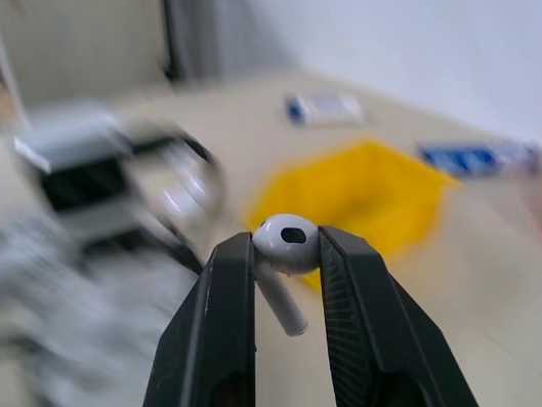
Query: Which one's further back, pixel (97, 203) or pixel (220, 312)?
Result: pixel (97, 203)
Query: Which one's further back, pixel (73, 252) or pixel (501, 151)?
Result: pixel (501, 151)
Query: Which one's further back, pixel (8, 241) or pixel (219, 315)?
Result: pixel (8, 241)
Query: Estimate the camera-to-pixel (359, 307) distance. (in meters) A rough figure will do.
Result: 0.07
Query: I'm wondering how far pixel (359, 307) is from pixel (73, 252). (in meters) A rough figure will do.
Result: 0.20
